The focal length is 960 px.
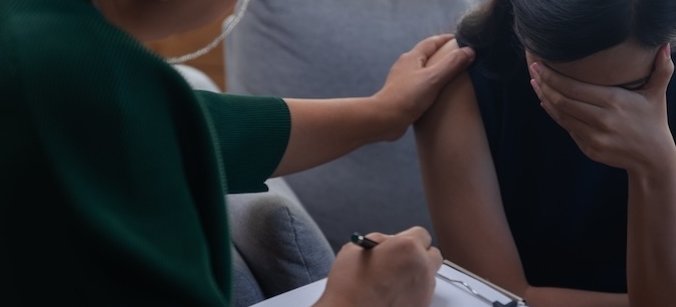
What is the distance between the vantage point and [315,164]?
125 centimetres

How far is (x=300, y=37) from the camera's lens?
5.66 feet

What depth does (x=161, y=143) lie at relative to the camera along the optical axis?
0.70m

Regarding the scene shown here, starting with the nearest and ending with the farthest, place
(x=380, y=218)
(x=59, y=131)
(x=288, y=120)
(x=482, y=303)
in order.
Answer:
(x=59, y=131), (x=482, y=303), (x=288, y=120), (x=380, y=218)

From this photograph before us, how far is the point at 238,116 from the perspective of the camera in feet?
3.69

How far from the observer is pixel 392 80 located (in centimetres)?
134

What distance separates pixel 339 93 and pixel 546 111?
0.51 m

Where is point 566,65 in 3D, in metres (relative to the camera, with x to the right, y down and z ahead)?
(0.27, -0.10, 1.13)

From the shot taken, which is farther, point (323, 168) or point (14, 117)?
point (323, 168)

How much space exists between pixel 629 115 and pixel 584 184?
0.24 m

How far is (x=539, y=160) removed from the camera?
4.44 feet

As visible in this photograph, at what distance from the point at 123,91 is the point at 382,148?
3.50 ft

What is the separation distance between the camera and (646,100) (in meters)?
1.12

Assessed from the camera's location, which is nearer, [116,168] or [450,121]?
[116,168]

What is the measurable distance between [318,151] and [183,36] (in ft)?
4.22

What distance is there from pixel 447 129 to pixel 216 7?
0.58 metres

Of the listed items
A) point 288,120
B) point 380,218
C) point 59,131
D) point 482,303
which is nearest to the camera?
point 59,131

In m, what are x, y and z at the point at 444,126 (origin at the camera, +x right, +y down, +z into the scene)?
(0.15, -0.04, 1.31)

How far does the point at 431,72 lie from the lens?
4.31 ft

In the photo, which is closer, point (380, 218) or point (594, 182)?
point (594, 182)

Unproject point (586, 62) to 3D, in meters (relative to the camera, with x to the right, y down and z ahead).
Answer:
(0.29, -0.11, 1.11)

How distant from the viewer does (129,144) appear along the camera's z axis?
0.68 metres

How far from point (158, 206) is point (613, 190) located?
0.83 metres
